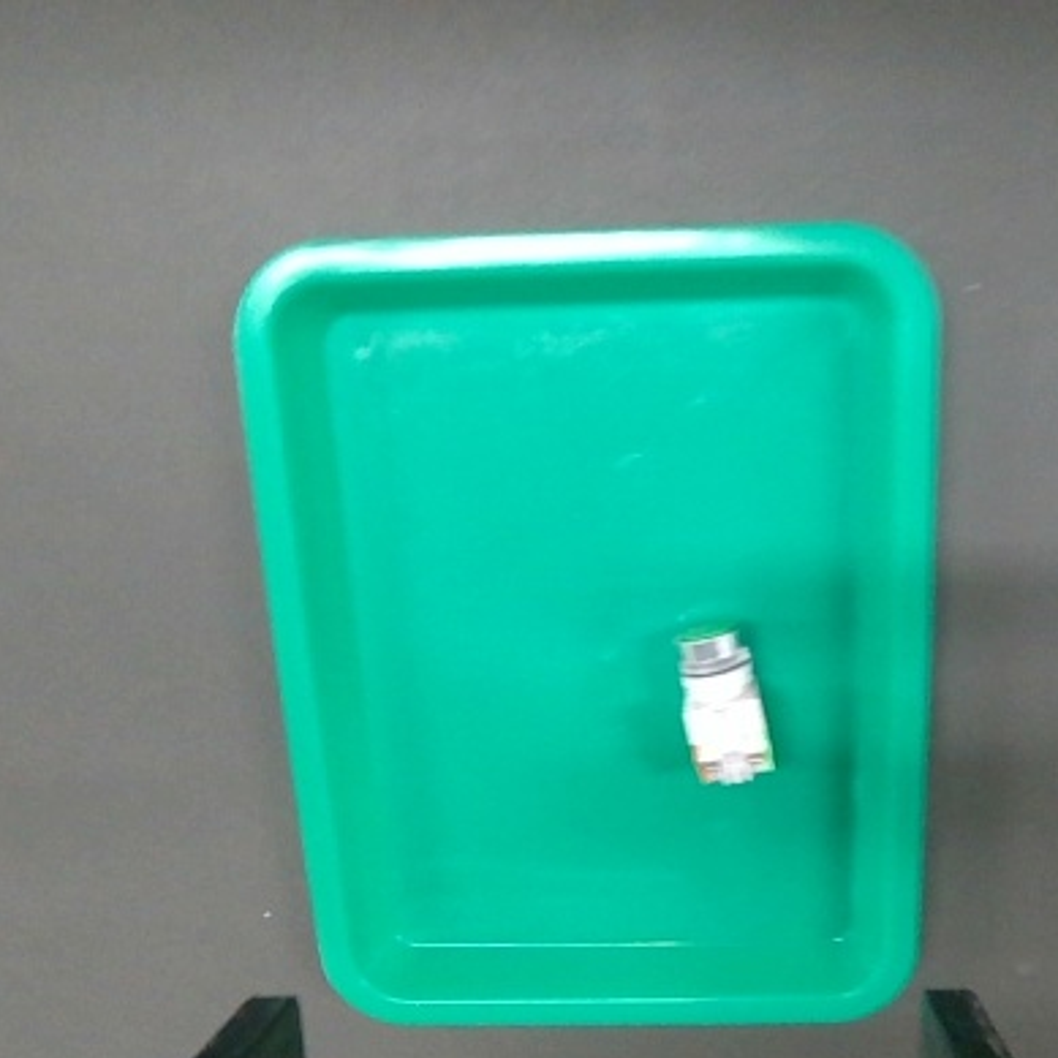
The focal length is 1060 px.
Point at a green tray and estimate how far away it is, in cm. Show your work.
Location: (545, 455)
Edges: (587, 235), (587, 1021)
Size in pixels = 1021 - 235 = 786 px
Real size: about 33.2 cm
Depth = focal length * real size / size in pixels = 1060 * 33.2 / 786 = 44.8 cm
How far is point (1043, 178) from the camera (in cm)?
39.8
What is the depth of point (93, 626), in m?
0.46
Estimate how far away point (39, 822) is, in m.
0.49
